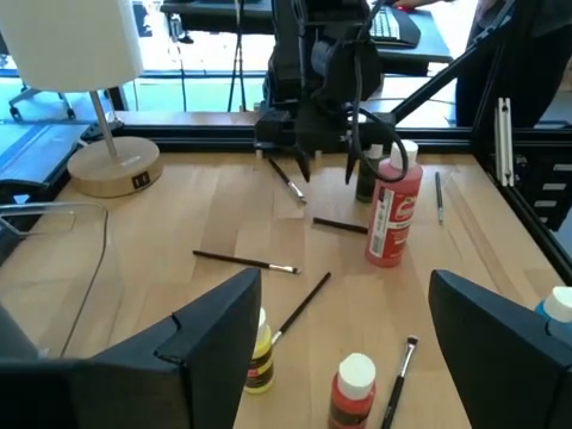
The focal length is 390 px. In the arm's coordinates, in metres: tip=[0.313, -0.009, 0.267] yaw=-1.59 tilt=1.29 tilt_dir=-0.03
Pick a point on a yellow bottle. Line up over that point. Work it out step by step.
Yellow bottle: pixel (259, 383)
Where the gripper would land: below the picture
Error right in the picture: about -0.046 m
Error up in the picture: about 0.118 m
Picture right, in the arm's axes = (cos(yaw), sin(yaw)) = (cos(-1.59), sin(-1.59)) = (-0.019, -1.000)
Picture up, in the arm's axes = (-sin(yaw), cos(yaw)) = (1.000, -0.019)
Move = error right * picture right + error up * picture up = -0.046 * (-0.019, -1.000) + 0.118 * (1.000, -0.019) = (0.119, 0.044) m
Goal = tip + move = (0.313, -0.009) + (0.119, 0.044) = (0.432, 0.035) m
Distance to move = sqrt(0.119^2 + 0.044^2) = 0.127 m
Already lined up (within 0.02 m)? 0.127 >= 0.02, so no
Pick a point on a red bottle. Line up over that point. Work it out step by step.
Red bottle: pixel (354, 389)
Where the gripper would land: below the picture
Error right in the picture: about 0.029 m
Error up in the picture: about 0.073 m
Picture right, in the arm's axes = (cos(yaw), sin(yaw)) = (cos(-1.59), sin(-1.59)) = (-0.019, -1.000)
Picture up, in the arm's axes = (-sin(yaw), cos(yaw)) = (1.000, -0.019)
Move = error right * picture right + error up * picture up = 0.029 * (-0.019, -1.000) + 0.073 * (1.000, -0.019) = (0.072, -0.030) m
Goal = tip + move = (0.313, -0.009) + (0.072, -0.030) = (0.385, -0.039) m
Distance to move = sqrt(0.072^2 + (-0.030)^2) = 0.078 m
Already lined up (within 0.02 m)? 0.078 >= 0.02, so no
